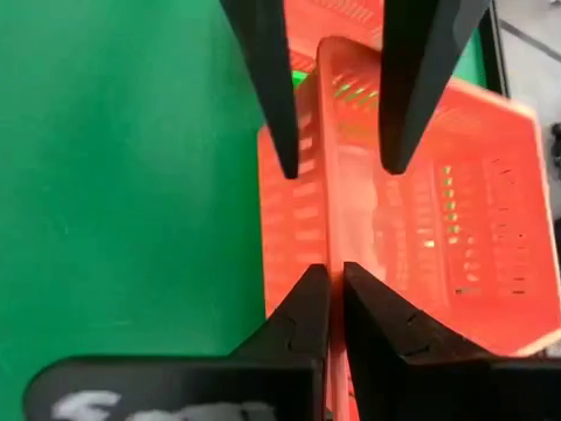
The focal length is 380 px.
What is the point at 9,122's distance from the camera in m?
0.219

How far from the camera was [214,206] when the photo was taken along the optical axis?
0.883ft

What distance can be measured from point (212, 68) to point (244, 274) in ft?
0.509

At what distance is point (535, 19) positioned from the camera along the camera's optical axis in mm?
2348

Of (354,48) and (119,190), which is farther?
(119,190)

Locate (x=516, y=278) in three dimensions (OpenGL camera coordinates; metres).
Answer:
(0.133, -0.039, -0.207)

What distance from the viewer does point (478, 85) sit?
45.7 centimetres

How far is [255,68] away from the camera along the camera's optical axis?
0.095 m

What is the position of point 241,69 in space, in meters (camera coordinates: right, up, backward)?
(-0.030, 0.110, -0.298)

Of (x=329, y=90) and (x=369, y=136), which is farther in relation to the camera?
(x=369, y=136)

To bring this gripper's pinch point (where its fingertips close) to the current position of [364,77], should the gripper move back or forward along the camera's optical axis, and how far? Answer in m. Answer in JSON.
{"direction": "forward", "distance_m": 0.029}

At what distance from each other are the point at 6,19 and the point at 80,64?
4.3 centimetres

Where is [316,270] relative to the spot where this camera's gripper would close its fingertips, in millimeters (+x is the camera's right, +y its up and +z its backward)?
(-6, 3, 11)

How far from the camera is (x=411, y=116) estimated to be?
4.07 inches

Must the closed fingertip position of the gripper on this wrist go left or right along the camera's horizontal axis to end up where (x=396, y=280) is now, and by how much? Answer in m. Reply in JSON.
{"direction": "right", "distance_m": 0.049}

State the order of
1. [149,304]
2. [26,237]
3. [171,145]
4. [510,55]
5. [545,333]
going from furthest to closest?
[510,55] > [171,145] > [149,304] > [26,237] > [545,333]

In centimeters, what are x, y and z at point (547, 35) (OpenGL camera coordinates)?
(174.9, 114.4, -238.8)

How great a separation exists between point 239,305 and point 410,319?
208mm

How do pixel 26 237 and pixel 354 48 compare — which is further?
pixel 26 237

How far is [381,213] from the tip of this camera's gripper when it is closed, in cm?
10.3

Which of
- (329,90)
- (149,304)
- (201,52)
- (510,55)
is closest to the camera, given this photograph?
(329,90)

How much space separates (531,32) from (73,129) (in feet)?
9.405

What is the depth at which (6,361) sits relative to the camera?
20.0cm

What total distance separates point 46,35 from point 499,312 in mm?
315

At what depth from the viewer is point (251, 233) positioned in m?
0.279

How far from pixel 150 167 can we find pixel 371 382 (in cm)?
21.6

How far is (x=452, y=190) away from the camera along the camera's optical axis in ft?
0.747
